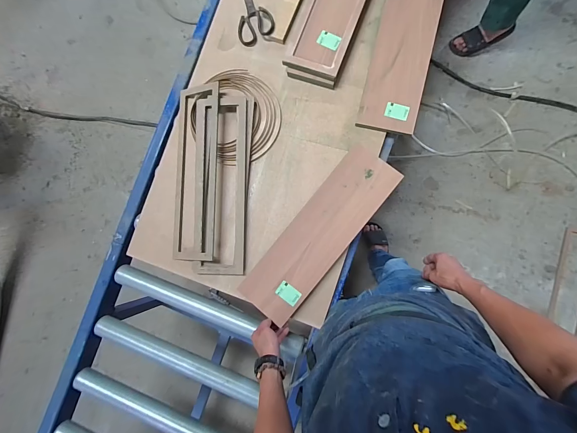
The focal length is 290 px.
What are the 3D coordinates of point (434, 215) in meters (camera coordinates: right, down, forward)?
(0.705, -0.007, 1.387)

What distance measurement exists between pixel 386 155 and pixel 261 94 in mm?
406

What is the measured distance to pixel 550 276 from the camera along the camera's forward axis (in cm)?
133.0

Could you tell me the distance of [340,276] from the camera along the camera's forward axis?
793mm

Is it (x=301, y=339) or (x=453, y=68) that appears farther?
(x=453, y=68)

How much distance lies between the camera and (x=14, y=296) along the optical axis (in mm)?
1569

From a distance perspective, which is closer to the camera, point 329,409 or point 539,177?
point 329,409

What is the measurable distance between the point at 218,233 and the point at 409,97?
2.156 feet

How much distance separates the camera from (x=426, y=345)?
15.04 inches

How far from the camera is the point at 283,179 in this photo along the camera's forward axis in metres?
0.823

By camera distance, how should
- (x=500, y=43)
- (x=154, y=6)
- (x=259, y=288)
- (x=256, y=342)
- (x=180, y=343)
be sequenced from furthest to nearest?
(x=154, y=6) → (x=500, y=43) → (x=180, y=343) → (x=259, y=288) → (x=256, y=342)

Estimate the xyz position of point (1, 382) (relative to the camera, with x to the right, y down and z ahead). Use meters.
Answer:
(-1.522, 0.879, 1.526)

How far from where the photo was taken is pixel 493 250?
135.7cm

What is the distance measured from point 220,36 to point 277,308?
825mm

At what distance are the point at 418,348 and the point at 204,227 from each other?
2.030ft

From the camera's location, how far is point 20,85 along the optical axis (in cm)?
174.5

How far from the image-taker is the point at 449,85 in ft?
4.695

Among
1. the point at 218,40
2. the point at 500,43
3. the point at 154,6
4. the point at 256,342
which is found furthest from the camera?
the point at 154,6

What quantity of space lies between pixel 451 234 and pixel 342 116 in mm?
917

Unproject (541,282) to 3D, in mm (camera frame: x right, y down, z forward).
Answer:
(1169, 303, 1329)

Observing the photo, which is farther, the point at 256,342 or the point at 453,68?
the point at 453,68

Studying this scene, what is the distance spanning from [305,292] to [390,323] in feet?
1.197

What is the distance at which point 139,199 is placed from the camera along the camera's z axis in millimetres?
894
